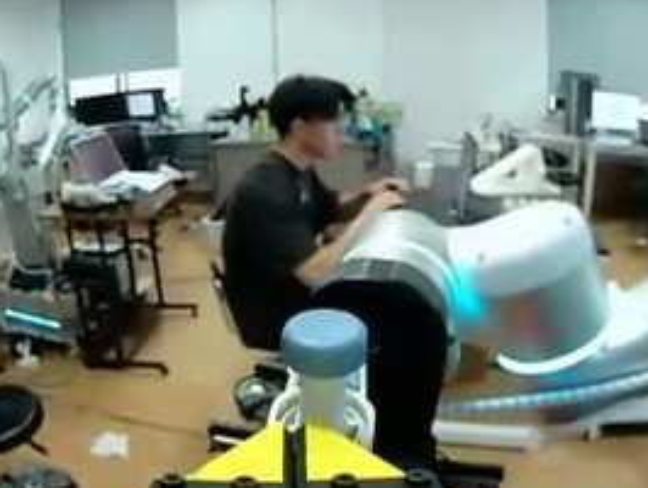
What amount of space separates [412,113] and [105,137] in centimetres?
313.8

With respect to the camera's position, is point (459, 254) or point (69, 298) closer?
point (459, 254)

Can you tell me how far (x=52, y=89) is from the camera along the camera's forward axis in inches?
111.42

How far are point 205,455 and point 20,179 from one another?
65.66 inches

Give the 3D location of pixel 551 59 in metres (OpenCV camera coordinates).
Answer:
(2.190, -1.729, 4.374)

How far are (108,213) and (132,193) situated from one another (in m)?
0.15

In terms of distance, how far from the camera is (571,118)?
4354 mm

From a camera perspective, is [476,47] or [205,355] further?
[476,47]

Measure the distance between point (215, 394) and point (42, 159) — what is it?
159.6 cm

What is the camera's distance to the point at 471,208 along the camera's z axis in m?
1.71

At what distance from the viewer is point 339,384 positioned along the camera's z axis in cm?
10.9

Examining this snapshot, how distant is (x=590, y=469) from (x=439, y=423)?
0.58m

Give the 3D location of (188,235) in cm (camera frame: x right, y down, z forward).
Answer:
(-107.5, -6.6, 403.4)

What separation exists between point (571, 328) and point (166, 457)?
1635 mm

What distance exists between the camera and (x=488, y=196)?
6.120ft

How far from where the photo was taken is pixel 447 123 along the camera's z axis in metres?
4.70

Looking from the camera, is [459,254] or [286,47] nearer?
[459,254]

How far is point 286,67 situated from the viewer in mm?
4799

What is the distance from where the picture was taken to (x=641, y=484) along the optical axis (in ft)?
4.50

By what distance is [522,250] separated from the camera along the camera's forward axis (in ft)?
1.08

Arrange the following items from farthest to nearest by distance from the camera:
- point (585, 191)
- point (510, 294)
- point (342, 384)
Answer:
point (585, 191)
point (510, 294)
point (342, 384)

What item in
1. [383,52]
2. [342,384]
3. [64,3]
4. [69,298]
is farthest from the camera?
[64,3]

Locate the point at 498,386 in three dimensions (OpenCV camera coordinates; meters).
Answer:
(0.732, 0.594, 2.025)
